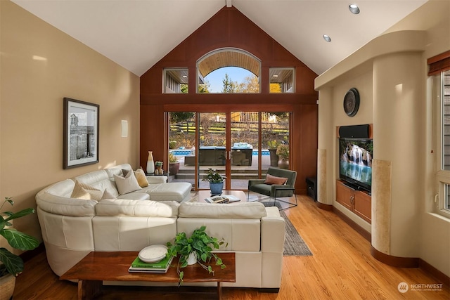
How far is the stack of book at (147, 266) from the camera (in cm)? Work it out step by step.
Edges: (130, 264), (170, 264)
Physical span ~ 30.2 cm
Span in the image = 170 - 130 = 40 px
Focal length ~ 240 px
Depth = focal length * physical span / span in the image = 240 * 30.2 / 40 = 181.2 cm
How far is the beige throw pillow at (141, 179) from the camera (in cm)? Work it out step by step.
Edges: (138, 168), (145, 187)
Physical span ~ 40.4 cm
Span in the image = sqrt((145 - 138)**2 + (187 - 168)**2) = 20 px
Depth = focal length * physical span / span in the image = 240 * 40.4 / 20 = 484.8 cm
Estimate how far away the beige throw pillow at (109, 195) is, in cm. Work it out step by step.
Edges: (101, 198), (116, 198)
Physical span ~ 19.4 cm
Span in the image = 116 - 101 = 15 px
Depth = focal length * physical span / span in the image = 240 * 19.4 / 15 = 310.4 cm
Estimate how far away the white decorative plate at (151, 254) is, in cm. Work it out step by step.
Edges: (137, 256), (167, 251)
Physical span ~ 24.6 cm
Span in the image = sqrt((167 - 137)**2 + (256 - 251)**2) = 30 px
Depth = focal length * physical span / span in the image = 240 * 24.6 / 30 = 196.8 cm
